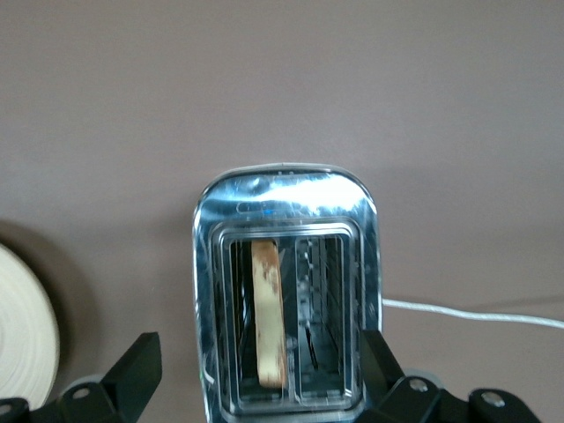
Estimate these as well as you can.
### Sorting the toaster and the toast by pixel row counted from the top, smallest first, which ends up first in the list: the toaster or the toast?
the toaster

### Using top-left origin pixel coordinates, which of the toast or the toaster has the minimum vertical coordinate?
the toaster

